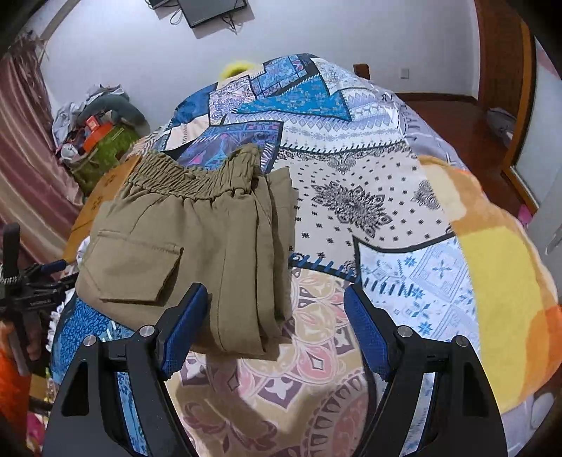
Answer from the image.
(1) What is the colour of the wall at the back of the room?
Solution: The wall is a pale greyish white.
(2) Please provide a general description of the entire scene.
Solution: The photo shows a bedroom in which a bed is covered with a patchwork quilt of varied patterns, and a folded khaki garment lies on top of it. Black gripper fingers extend into view from the bottom, and part of a hand with a black device is visible at the left edge. A pile of assorted items, a light-coloured wall and a doorway appear in the background.
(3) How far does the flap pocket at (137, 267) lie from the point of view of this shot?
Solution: 13.2 centimetres
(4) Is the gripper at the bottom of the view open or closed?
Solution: It is open.
